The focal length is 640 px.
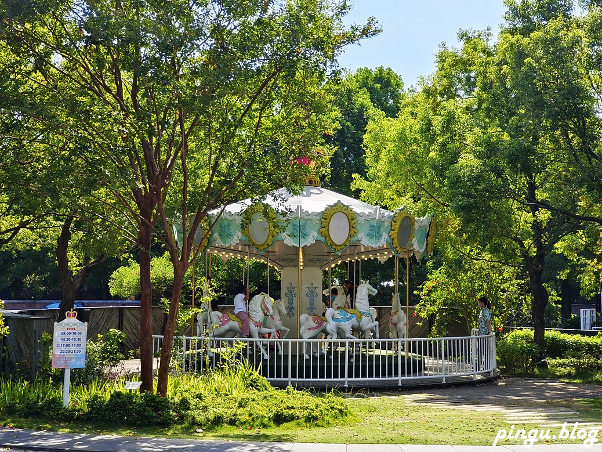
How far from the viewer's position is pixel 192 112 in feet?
34.1

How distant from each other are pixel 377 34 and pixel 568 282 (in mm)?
34997

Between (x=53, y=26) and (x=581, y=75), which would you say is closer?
(x=53, y=26)

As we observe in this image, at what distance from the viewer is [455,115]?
62.8 feet

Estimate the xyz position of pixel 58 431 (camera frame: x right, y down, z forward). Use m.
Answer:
(-3.40, 2.88, 8.97)

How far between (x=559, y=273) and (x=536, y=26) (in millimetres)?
12087

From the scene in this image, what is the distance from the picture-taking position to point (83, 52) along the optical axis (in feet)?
35.5

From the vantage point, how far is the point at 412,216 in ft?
52.1

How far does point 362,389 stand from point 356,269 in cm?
1775

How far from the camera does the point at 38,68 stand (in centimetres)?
1084

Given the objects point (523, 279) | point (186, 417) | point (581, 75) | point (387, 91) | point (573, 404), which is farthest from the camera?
point (387, 91)

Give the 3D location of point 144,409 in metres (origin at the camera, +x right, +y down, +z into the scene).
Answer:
(-2.36, 2.76, 9.63)

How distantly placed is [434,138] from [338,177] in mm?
17472

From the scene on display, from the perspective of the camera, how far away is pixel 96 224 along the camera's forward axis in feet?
36.8

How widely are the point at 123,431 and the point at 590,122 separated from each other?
12.3 metres

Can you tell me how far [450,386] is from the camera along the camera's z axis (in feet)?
48.6

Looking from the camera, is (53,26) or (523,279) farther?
(523,279)

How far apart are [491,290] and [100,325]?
1253 centimetres

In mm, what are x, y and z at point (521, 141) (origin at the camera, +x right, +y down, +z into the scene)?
(5248, -2000, 15235)

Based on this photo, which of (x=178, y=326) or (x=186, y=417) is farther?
(x=178, y=326)

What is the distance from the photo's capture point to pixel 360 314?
53.9 ft

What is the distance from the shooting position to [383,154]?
2388 cm

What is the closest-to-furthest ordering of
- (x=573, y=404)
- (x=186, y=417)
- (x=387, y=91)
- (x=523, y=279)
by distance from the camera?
(x=186, y=417), (x=573, y=404), (x=523, y=279), (x=387, y=91)
